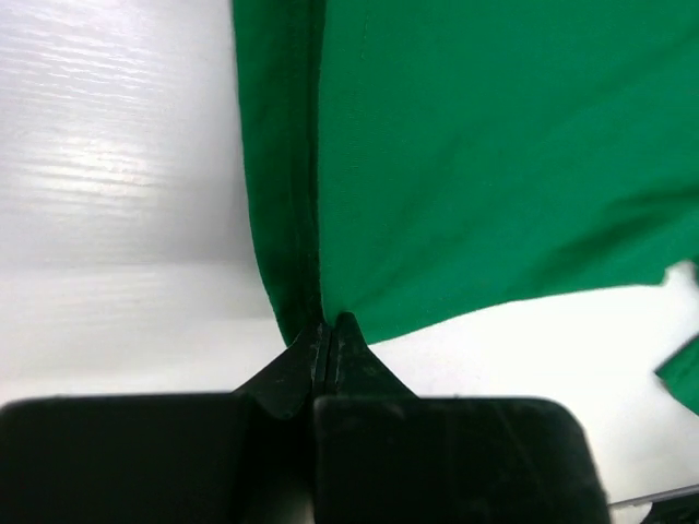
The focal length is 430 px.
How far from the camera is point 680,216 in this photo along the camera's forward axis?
0.209 metres

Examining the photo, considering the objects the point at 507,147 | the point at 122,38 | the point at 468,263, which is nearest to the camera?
the point at 122,38

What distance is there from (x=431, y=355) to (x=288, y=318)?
0.082m

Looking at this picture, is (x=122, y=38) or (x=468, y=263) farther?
(x=468, y=263)

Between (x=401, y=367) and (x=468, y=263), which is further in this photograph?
(x=401, y=367)

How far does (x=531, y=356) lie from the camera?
243mm

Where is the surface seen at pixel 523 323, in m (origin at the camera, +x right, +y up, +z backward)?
(0.091, -0.029, -0.226)

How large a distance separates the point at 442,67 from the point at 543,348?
17.0cm

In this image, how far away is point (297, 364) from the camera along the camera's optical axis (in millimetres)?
94

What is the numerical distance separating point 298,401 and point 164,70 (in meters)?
0.103

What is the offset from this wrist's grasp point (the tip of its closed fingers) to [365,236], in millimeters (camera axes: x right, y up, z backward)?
(11, 29, -17)

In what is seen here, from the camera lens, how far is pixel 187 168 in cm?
13.7

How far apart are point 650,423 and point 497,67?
32.6 centimetres

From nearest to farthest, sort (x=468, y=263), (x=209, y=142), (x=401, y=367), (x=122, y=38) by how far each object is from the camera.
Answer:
(x=122, y=38), (x=209, y=142), (x=468, y=263), (x=401, y=367)

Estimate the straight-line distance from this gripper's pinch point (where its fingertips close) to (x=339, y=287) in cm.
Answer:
2.4

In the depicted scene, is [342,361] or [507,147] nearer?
[342,361]

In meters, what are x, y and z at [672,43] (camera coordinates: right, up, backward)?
(0.122, 0.086, -0.162)

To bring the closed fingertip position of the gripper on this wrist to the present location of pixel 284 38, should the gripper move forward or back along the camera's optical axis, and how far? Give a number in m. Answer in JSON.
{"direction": "back", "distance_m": 0.024}

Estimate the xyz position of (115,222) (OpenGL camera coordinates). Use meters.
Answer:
(-0.078, 0.015, -0.139)

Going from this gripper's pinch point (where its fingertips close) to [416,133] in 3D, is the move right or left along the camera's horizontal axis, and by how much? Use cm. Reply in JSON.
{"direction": "right", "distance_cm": 2.9}

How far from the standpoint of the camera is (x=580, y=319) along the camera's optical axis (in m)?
0.238

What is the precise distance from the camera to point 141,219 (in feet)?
0.464

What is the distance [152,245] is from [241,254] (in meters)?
0.031

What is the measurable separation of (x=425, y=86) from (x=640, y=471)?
415 millimetres

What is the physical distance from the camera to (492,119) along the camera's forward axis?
15.9cm

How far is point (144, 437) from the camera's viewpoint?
0.106 ft

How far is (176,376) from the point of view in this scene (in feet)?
0.587
